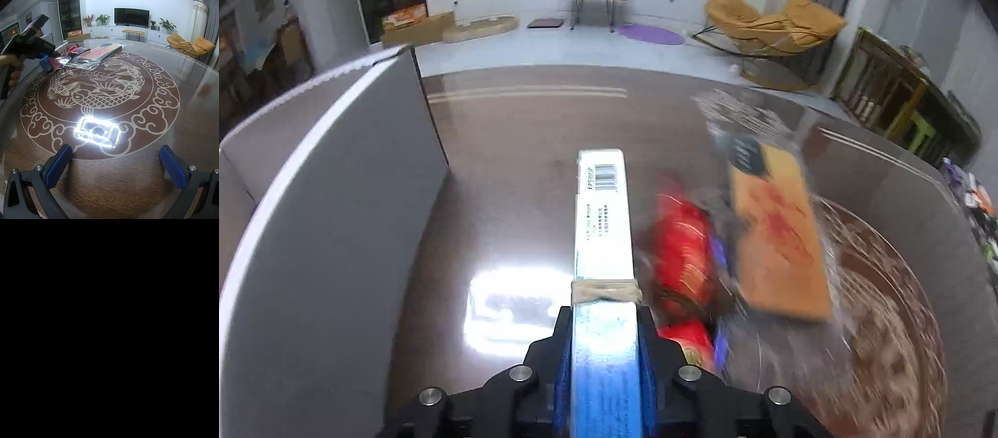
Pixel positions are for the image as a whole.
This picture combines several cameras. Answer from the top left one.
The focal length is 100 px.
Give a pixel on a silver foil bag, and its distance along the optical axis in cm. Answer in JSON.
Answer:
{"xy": [84, 64], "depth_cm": 24.2}

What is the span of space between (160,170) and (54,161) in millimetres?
115

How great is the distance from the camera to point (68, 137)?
129mm

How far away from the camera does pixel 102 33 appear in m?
2.241

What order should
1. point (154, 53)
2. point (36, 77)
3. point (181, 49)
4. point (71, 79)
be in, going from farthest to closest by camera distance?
point (181, 49), point (154, 53), point (36, 77), point (71, 79)

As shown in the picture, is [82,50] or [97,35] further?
[97,35]

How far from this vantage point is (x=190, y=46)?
1.012m

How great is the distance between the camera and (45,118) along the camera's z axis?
15.2cm

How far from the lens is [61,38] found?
102.96 inches

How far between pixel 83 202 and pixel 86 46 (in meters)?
0.483

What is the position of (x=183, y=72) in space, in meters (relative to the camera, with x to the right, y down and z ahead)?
(0.215, -0.113, 0.235)

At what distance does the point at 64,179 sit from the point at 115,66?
0.248m

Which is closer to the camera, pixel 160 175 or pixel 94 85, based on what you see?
pixel 160 175

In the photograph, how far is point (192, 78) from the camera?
0.718 ft

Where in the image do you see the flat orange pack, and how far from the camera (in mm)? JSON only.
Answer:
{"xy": [103, 50], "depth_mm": 282}

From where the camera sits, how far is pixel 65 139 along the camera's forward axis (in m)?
0.127

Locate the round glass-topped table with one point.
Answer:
[180,134]

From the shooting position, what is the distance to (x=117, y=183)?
9.1 cm

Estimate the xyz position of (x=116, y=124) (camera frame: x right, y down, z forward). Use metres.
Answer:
(0.009, 0.020, 0.140)

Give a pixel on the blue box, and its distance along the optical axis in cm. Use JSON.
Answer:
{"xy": [45, 63], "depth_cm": 23.1}

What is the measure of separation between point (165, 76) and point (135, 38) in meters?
2.489
